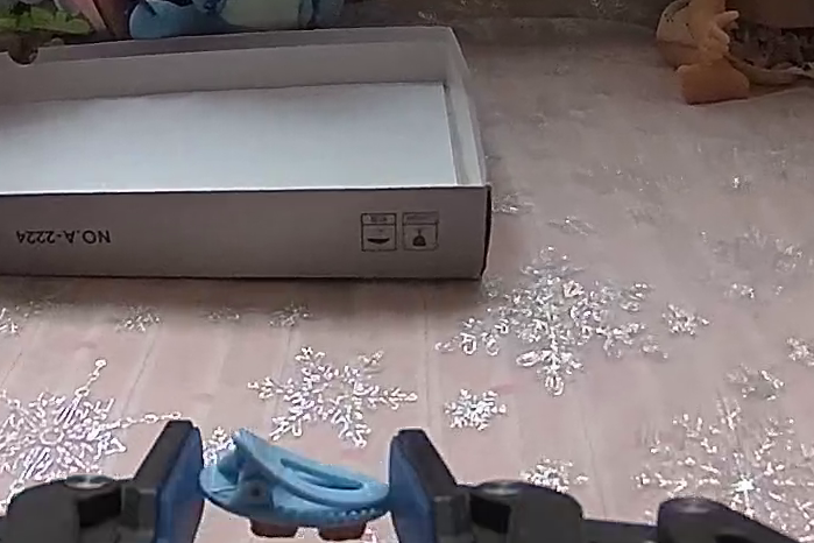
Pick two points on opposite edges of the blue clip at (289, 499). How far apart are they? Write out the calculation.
Physical span ≈ 1.2 cm
Endpoints: (280, 526), (305, 458)
Apparent span = √((305 - 280)² + (526 - 458)²) = 72 px
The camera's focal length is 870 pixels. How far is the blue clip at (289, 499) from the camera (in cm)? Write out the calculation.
Distance from the camera = focal length × physical span / apparent span = 870 × 1.2 / 72 = 14.5 cm
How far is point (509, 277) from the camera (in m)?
0.302
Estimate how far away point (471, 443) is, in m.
0.229
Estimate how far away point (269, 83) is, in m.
0.506
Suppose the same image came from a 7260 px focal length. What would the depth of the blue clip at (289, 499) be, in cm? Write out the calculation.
Distance from the camera = focal length × physical span / apparent span = 7260 × 1.2 / 72 = 121.0 cm
